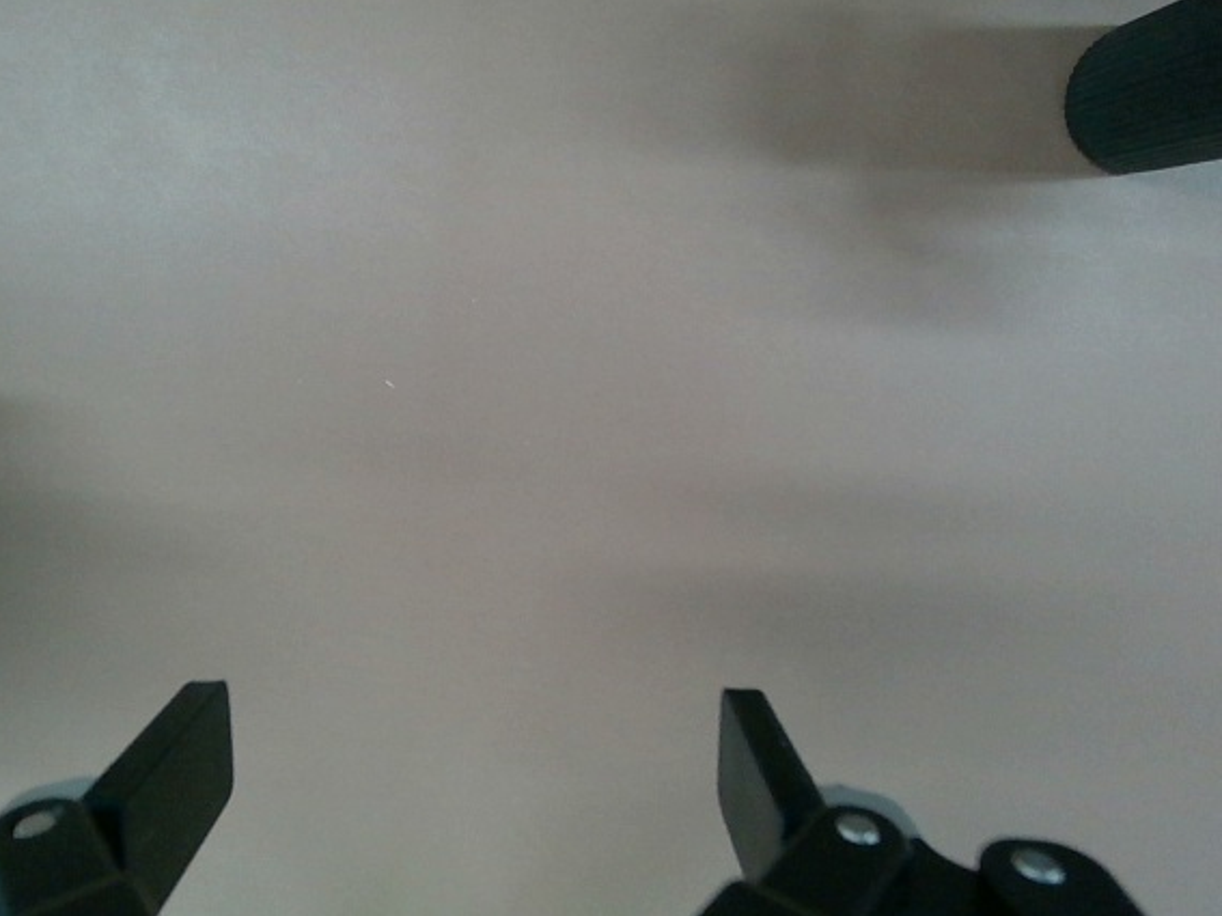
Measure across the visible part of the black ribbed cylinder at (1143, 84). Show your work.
Actual size ≈ 8.5 cm
Opposite edges: (1143, 18), (1143, 169)
Size in the image = 169 − 18 = 151 px
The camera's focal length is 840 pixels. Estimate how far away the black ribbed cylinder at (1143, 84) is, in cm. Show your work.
Depth = focal length × actual size / size in the image = 840 × 8.5 / 151 = 47.3 cm
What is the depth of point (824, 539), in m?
0.584
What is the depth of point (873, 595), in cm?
59.2
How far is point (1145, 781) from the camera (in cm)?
61.9
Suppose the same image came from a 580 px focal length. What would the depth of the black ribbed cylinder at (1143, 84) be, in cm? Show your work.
Depth = focal length × actual size / size in the image = 580 × 8.5 / 151 = 32.6 cm
